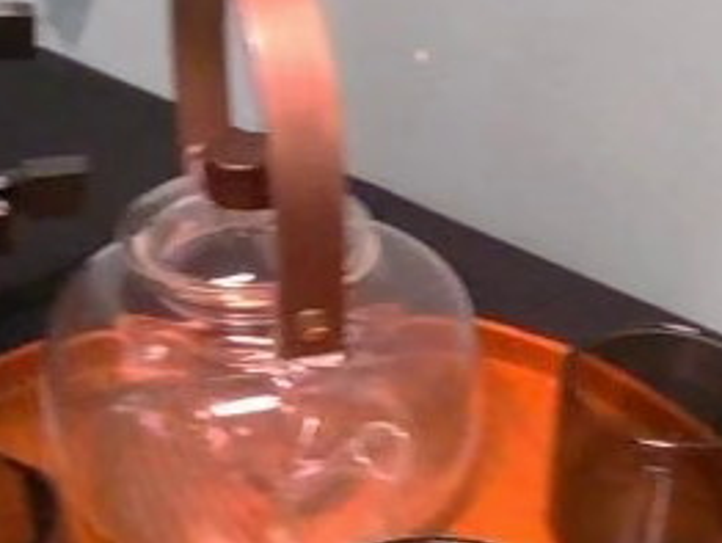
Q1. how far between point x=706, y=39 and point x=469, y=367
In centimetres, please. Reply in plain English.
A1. The distance separating point x=706, y=39 and point x=469, y=367 is roughly 19.1 centimetres.

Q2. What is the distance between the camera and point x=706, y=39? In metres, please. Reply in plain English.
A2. Point x=706, y=39 has a depth from the camera of 0.445 metres.

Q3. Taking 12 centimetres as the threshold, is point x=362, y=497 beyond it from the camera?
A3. yes

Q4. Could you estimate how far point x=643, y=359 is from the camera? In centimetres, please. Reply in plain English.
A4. Point x=643, y=359 is at a depth of 34.9 centimetres.

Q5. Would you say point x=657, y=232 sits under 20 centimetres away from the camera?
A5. no

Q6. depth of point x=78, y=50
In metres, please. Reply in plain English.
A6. Relative to the camera, point x=78, y=50 sits at a depth of 0.820 metres.

